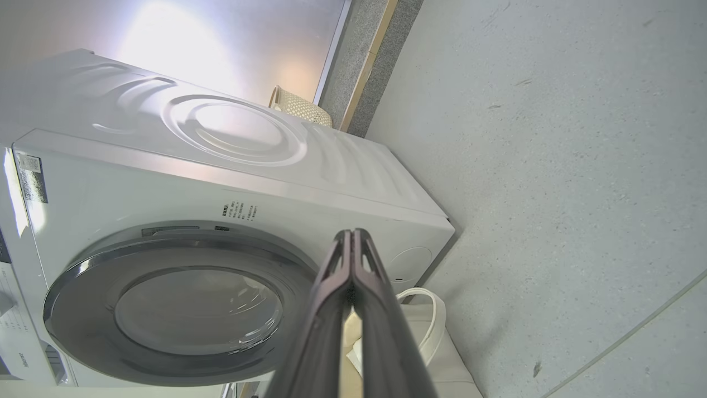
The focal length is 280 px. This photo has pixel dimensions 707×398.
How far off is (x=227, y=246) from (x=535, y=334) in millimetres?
517

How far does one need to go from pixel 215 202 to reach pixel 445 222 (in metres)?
0.465

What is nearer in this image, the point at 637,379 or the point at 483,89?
the point at 637,379

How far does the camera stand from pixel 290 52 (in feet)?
4.088

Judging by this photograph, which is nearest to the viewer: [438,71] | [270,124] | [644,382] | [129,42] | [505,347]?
[644,382]

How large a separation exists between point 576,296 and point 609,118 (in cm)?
28.3

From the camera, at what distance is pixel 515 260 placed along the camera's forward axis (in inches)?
19.86

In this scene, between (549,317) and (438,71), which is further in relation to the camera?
(438,71)

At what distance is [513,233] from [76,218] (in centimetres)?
71.0

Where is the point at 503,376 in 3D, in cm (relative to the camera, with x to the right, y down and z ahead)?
(26.5, 31.4, 47.3)

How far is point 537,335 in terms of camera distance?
17.41 inches

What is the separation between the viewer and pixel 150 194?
0.379 metres

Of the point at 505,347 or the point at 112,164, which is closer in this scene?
the point at 112,164

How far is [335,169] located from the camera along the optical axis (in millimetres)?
598

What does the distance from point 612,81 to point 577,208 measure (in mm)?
212

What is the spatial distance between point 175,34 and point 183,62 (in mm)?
105

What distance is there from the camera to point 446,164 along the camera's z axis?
726mm

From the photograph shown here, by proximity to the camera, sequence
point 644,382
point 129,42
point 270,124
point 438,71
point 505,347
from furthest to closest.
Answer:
point 129,42 > point 438,71 > point 270,124 > point 505,347 > point 644,382

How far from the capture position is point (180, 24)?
1066mm

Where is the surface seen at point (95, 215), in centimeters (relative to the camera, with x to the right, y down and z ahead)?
(-36.4, 2.3, 37.1)

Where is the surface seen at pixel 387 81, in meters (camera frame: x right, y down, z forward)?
(0.135, -0.473, 1.096)

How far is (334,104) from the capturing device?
3.997ft

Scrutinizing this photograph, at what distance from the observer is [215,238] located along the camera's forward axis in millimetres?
406
